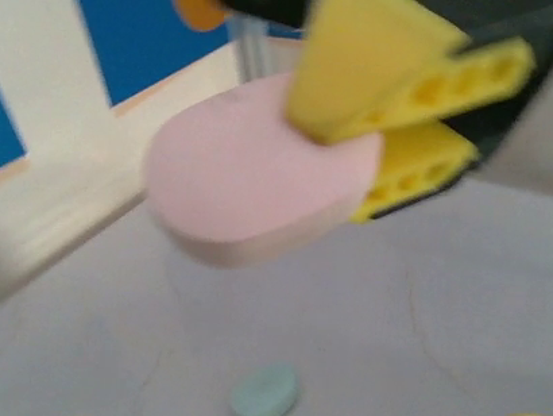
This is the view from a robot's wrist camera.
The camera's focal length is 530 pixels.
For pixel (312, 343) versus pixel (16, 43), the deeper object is pixel (16, 43).
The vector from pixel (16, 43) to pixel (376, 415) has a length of 51 centimetres.
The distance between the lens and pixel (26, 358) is 52 centimetres.
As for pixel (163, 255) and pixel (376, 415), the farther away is pixel (163, 255).
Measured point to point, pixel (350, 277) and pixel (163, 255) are 22 centimetres apart.
